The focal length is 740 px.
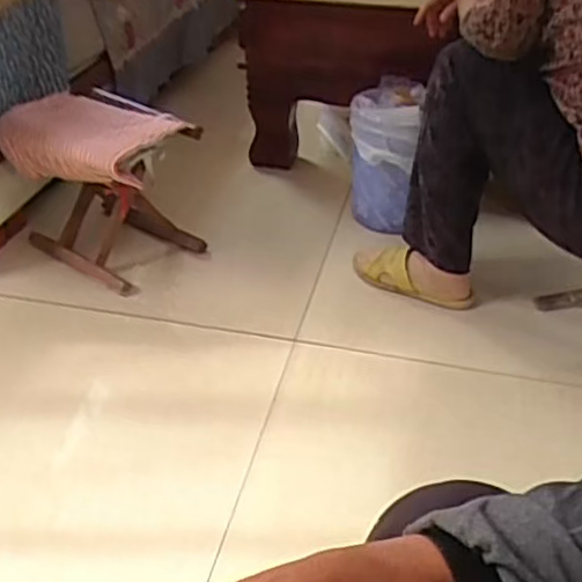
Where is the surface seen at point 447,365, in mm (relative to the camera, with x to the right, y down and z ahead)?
(264, 125, 1248)

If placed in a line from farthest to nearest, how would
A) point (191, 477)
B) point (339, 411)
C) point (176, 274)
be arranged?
point (176, 274) → point (339, 411) → point (191, 477)

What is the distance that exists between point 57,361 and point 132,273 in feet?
0.750

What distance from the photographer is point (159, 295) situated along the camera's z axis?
1393mm

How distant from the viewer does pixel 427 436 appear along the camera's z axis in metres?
1.112

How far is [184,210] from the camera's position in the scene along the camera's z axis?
1.498 m

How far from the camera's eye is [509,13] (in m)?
1.113

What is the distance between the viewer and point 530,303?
4.625 feet

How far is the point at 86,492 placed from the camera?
99.1 centimetres

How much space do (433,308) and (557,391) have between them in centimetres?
28.1

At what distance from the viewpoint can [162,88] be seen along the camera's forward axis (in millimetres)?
2016

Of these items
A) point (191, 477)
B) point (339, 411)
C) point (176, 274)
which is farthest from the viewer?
point (176, 274)

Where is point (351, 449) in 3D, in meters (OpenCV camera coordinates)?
(0.088, 0.232, 1.080)

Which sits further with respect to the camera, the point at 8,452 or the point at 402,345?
the point at 402,345

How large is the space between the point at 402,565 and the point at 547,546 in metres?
0.062

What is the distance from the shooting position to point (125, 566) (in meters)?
0.903

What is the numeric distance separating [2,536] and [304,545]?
38.3 centimetres

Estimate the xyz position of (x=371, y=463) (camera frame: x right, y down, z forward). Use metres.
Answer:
(0.116, 0.248, 1.060)

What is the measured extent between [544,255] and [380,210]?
1.132 feet

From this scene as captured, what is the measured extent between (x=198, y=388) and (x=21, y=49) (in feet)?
2.468

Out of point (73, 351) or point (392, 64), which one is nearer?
point (73, 351)

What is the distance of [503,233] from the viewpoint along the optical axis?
54.36 inches

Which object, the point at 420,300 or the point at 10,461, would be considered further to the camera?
the point at 420,300
